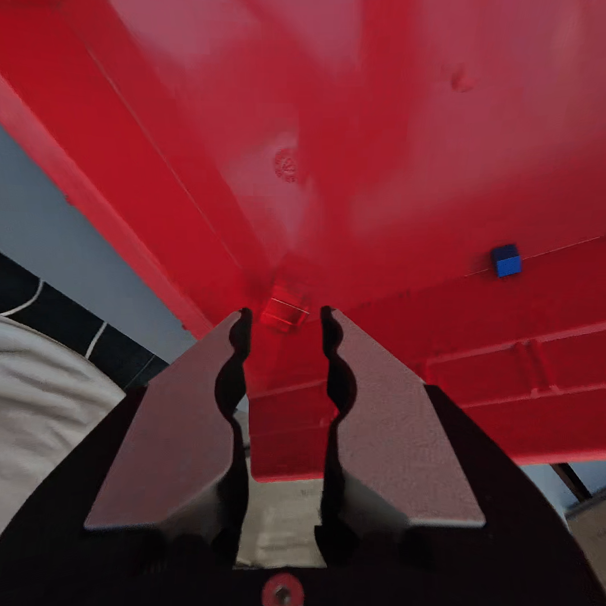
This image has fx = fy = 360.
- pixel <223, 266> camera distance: 20.6 centimeters
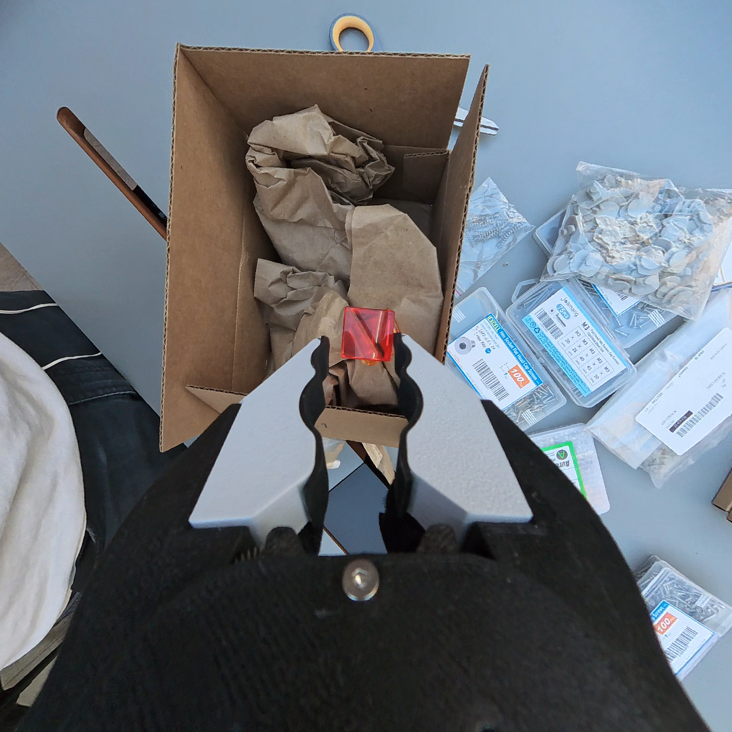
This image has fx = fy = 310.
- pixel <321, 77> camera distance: 16.9 centimeters
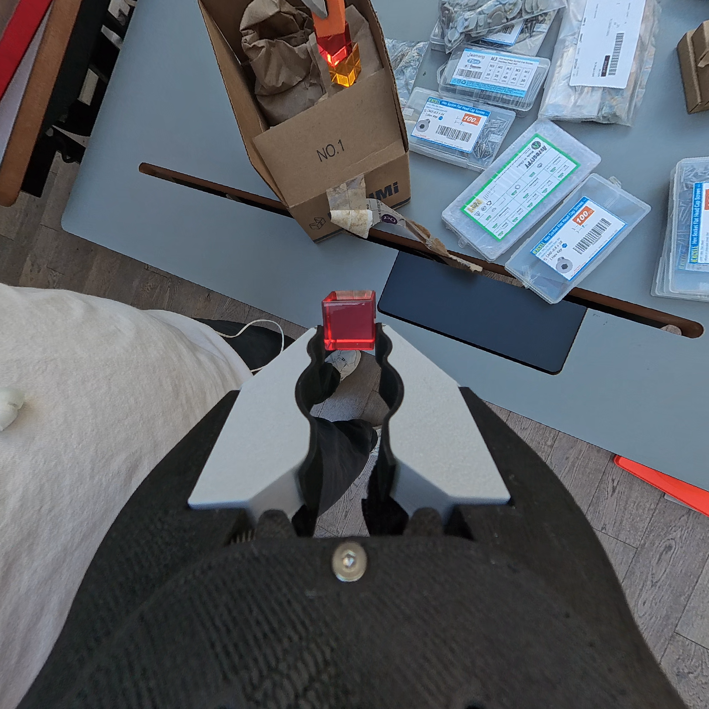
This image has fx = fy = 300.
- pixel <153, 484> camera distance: 6.7 centimeters
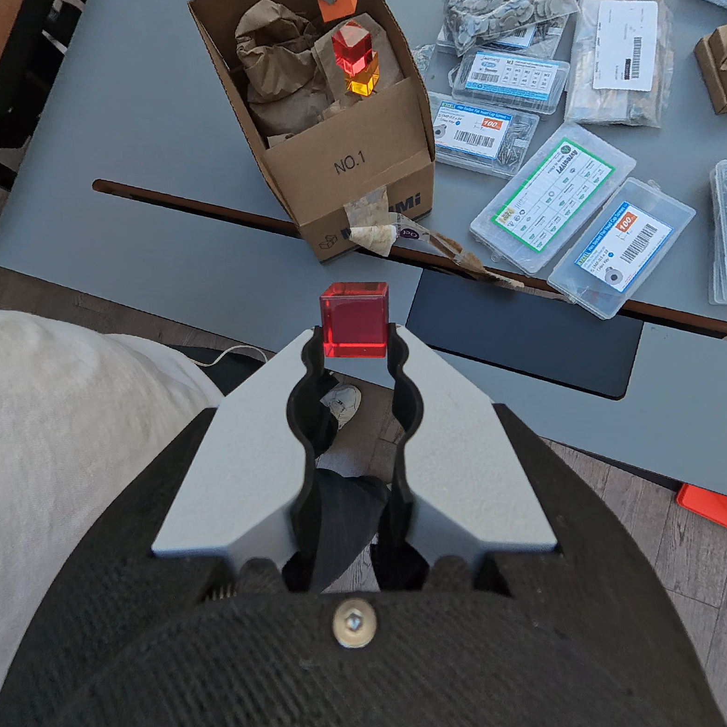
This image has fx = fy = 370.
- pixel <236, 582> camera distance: 6.4 centimeters
